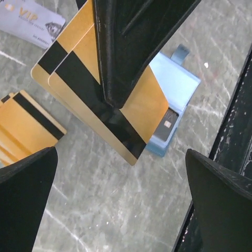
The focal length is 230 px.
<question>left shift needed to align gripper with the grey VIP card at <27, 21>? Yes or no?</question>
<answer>Yes.</answer>
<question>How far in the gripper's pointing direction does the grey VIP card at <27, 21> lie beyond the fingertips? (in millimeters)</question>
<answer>246</answer>
